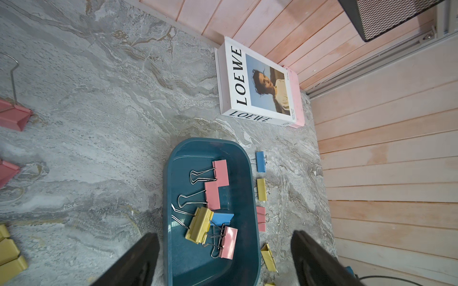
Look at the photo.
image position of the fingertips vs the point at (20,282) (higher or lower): higher
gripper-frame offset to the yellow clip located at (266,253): right 9.4 cm / down 27.9 cm / forward 15.9 cm
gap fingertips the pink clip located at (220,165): 23.2 cm
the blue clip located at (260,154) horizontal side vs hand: right
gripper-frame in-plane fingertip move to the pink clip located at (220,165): left 0.9 cm / down 9.1 cm
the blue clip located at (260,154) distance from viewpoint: 41.5 cm
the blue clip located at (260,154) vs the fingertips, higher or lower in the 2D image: higher
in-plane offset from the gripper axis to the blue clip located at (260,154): right 9.1 cm / down 11.7 cm
